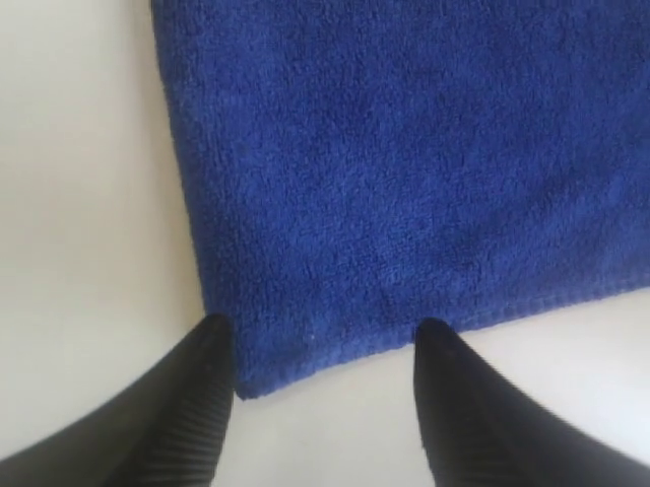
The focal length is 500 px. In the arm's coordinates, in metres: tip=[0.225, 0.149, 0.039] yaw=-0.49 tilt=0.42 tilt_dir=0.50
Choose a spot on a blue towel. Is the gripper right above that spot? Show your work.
Blue towel: at (396, 162)
Spot straight below the gripper: (302, 332)
Gap right in the picture ≈ 0.030 m
Gap up in the picture ≈ 0.050 m
Picture right, in the arm's axes = (cos(yaw), sin(yaw)) = (cos(-0.49), sin(-0.49)) = (0.882, -0.471)
Picture up, in the arm's axes = (-sin(yaw), cos(yaw)) = (0.471, 0.882)
Move = gap right * picture right + gap up * picture up = 0.030 * (0.882, -0.471) + 0.050 * (0.471, 0.882) = (0.050, 0.030) m
New position = tip + move = (0.225, 0.149) + (0.050, 0.030) = (0.275, 0.179) m
Distance to move = sqrt(0.050^2 + 0.030^2) = 0.058 m
Lined up (within 0.02 m)? 0.058 >= 0.02, so no
